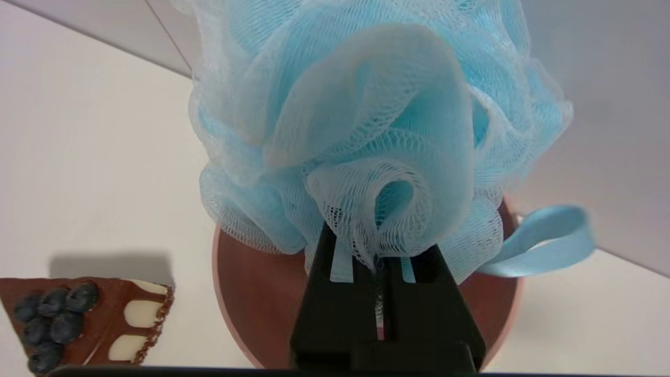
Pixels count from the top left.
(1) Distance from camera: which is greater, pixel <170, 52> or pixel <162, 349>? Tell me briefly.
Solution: Pixel <170, 52> is deeper.
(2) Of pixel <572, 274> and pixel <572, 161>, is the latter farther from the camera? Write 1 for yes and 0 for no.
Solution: 0
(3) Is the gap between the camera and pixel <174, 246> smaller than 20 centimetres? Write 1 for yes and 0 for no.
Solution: 0
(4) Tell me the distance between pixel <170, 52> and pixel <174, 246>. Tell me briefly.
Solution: Around 17.5 centimetres, point to point.
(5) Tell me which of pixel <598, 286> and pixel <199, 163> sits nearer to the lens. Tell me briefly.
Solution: Pixel <598, 286> sits closer.
